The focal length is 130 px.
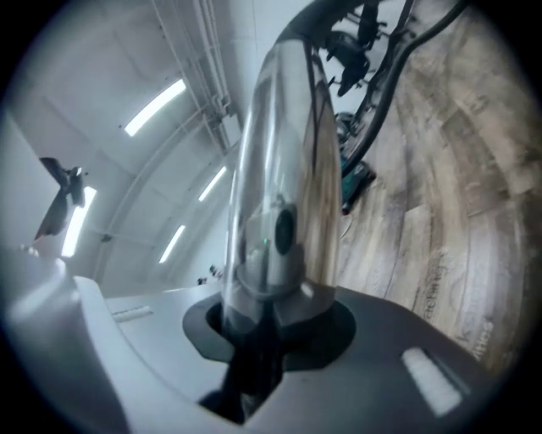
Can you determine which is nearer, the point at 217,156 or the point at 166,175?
the point at 166,175

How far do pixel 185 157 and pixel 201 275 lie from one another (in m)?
3.88

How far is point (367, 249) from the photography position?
41.0cm

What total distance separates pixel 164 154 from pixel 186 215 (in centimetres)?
203.8

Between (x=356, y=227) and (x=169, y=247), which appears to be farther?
(x=169, y=247)

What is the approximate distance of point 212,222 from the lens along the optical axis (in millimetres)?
4534

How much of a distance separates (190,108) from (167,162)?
1393 millimetres

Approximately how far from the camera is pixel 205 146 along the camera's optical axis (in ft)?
10.41

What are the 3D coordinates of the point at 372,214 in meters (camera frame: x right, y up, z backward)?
(0.445, -0.004, -0.482)

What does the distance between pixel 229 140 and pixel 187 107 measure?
4.620 ft

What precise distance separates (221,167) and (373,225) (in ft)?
15.16

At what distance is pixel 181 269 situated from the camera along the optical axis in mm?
3992

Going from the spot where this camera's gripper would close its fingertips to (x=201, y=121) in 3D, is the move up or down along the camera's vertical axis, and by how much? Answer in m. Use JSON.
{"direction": "up", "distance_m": 2.370}

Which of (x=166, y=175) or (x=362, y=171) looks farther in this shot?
(x=166, y=175)

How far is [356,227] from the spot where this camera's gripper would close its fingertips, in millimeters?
636

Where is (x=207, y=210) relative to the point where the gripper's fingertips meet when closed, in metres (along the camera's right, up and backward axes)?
(-2.401, 0.142, -4.373)

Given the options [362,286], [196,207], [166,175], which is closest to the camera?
[362,286]

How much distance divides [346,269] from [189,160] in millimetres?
3906

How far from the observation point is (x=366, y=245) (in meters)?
0.43

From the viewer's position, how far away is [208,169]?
12.158ft

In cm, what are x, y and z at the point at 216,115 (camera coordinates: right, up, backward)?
(-138.0, 243.2, -260.0)

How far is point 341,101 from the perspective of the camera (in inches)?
60.19

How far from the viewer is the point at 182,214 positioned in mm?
3514

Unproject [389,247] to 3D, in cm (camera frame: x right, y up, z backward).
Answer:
(36.2, -10.8, -30.5)

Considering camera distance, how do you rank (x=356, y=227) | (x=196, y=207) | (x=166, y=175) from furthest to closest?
(x=196, y=207)
(x=166, y=175)
(x=356, y=227)

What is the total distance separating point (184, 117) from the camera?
2.18 m

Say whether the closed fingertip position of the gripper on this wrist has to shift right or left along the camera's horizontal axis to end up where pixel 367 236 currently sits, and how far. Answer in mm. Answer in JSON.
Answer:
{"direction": "right", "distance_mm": 401}
